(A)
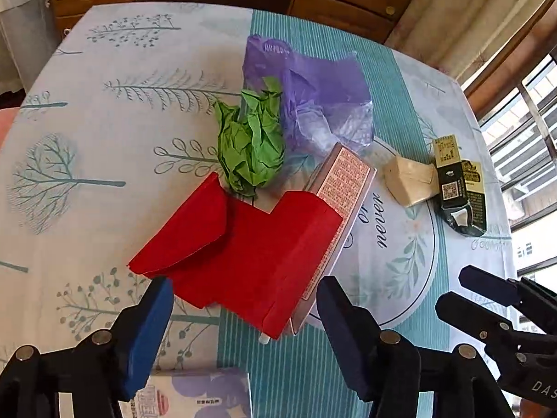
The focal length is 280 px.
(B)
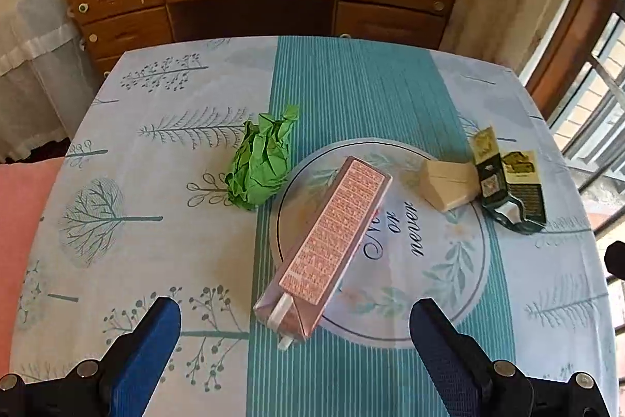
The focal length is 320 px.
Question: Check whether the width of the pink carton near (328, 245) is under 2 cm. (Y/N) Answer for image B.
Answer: N

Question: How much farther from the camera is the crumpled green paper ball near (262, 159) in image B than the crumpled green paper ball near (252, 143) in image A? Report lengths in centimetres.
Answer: 5.7 cm

